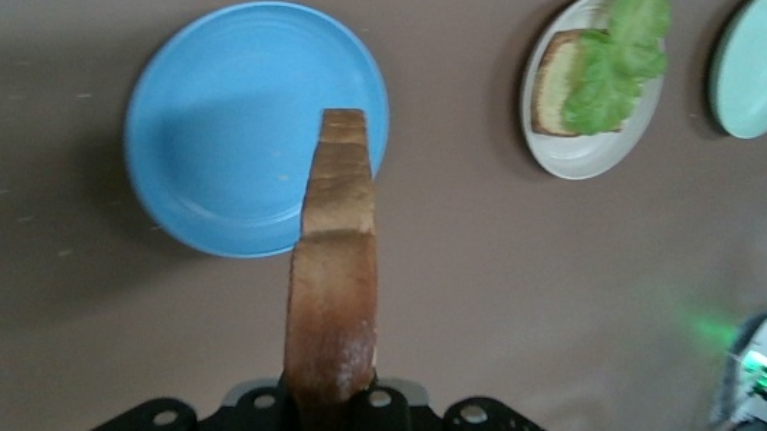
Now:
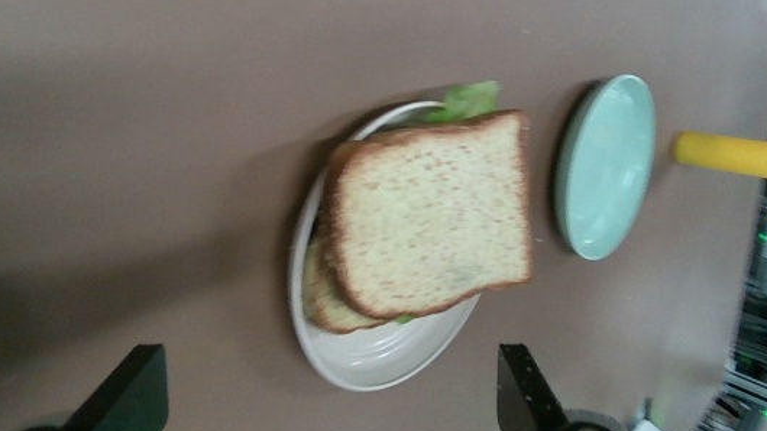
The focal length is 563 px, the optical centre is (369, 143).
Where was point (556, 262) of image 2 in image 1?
[706, 137]
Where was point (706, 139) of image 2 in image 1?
out of view
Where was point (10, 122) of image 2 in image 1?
out of view
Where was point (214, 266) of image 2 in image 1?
[480, 79]
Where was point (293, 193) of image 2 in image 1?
[524, 43]
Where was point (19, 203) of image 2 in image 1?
[402, 26]
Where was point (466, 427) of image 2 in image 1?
[620, 244]
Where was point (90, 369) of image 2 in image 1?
[419, 121]
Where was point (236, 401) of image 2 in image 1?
[482, 165]
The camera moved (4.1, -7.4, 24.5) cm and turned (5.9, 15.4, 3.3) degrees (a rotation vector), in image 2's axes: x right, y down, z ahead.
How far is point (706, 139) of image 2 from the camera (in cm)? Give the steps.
Match in image 1: out of view, so can't triangulate
Estimated depth ~ 77.9 cm
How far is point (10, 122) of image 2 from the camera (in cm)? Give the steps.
Match in image 1: out of view, so can't triangulate
Estimated depth ~ 22.5 cm
